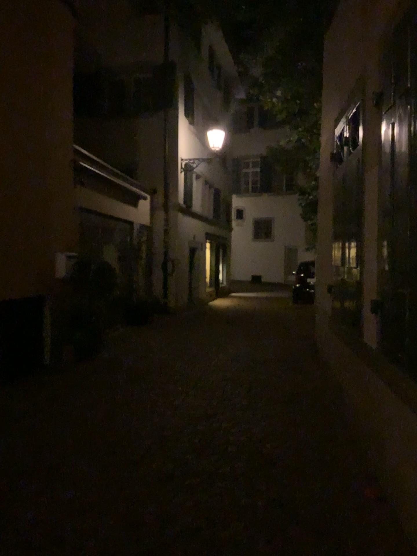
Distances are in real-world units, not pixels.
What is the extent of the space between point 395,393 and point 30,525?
2.38m

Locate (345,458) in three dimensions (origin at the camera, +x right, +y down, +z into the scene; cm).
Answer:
(104, 141, 353)

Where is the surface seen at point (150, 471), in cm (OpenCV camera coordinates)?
(-41, 143, 335)

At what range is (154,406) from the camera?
4.75 metres

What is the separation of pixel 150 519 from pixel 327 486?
3.93 ft

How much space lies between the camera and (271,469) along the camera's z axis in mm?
3383

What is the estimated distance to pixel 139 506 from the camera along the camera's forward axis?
2.91 m

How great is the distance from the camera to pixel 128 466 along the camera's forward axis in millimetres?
3408

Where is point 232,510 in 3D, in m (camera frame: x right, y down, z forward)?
(0.15, 1.46, 2.85)

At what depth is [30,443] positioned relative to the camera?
12.3 feet

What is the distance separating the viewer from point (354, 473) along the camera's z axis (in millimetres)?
3285

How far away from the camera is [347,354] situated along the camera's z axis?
4.43 meters

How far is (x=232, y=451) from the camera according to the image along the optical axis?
3684 mm

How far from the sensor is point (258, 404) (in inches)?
190
